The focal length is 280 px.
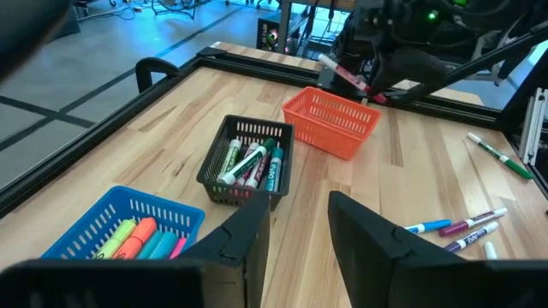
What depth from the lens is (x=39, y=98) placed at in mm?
2099

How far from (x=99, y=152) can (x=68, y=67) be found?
2.80 meters

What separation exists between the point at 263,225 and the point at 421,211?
0.39 meters

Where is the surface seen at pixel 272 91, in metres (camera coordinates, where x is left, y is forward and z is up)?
(0.007, 0.644, 0.151)

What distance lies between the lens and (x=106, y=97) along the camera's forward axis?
86.63 inches

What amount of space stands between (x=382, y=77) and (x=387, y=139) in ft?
0.55

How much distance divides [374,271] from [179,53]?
3297mm

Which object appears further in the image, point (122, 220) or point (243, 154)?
point (243, 154)

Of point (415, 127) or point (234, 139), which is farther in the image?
point (415, 127)

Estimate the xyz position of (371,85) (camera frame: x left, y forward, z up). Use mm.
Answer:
(-150, 435, 112)

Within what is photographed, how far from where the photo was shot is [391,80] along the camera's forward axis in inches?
15.94

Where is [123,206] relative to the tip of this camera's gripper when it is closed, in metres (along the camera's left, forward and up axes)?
(0.183, 0.203, -0.037)

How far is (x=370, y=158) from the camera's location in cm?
48.7

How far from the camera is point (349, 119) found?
53.2cm

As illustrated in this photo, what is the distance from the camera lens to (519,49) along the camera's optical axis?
49.5 cm

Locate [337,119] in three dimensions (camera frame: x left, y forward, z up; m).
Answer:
(-0.120, 0.539, 0.071)

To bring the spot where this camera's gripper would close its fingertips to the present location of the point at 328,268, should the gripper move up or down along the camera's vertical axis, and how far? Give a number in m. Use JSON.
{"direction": "down", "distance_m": 0.110}

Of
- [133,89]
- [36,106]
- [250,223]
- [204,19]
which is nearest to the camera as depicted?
[250,223]

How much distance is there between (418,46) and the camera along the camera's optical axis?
359 mm

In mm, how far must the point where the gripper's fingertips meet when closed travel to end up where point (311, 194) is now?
303

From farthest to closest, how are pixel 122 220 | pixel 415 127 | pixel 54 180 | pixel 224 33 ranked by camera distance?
pixel 224 33, pixel 415 127, pixel 54 180, pixel 122 220

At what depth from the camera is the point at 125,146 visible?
0.45 meters

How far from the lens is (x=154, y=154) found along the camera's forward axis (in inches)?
17.29

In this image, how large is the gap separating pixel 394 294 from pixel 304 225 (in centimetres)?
31.0

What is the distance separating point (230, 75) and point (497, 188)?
594mm

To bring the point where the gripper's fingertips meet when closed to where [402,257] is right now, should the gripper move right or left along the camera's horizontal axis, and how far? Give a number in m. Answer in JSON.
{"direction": "right", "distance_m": 0.017}

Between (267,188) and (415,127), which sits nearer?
(267,188)
